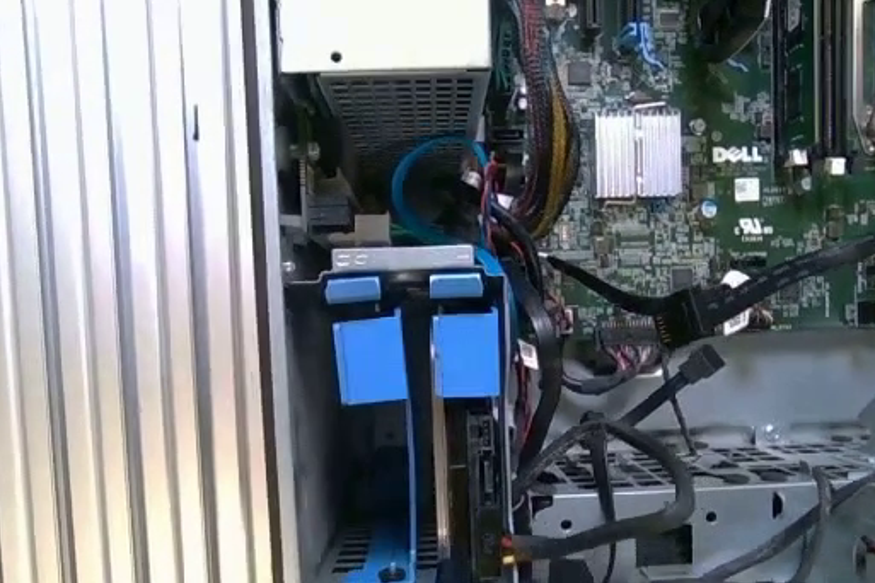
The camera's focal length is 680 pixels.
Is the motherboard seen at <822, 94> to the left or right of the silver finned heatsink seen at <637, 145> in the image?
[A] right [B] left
[A] right

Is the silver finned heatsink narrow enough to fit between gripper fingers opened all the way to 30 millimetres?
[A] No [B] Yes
[A] No

